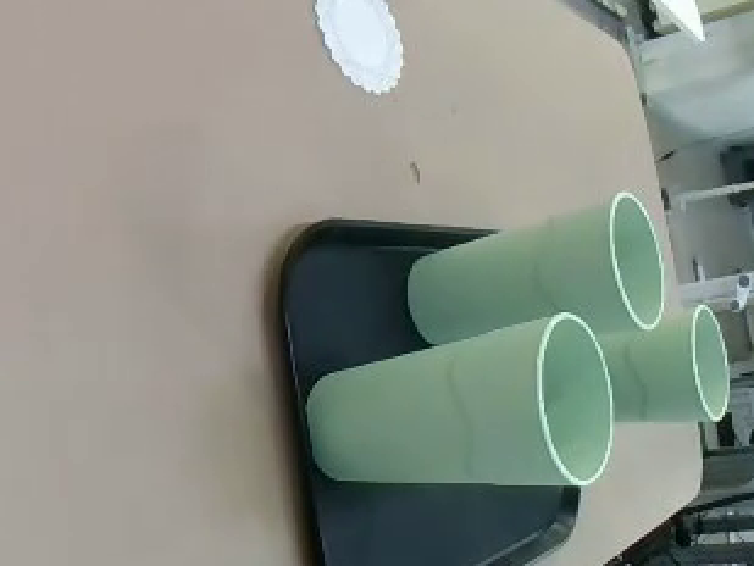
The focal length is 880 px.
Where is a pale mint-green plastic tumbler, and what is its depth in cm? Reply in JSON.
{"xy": [506, 406], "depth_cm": 40.9}
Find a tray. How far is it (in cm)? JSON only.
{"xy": [403, 552], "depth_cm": 56.8}
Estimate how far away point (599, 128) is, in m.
0.930
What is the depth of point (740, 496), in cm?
234.9
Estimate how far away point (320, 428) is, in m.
0.497
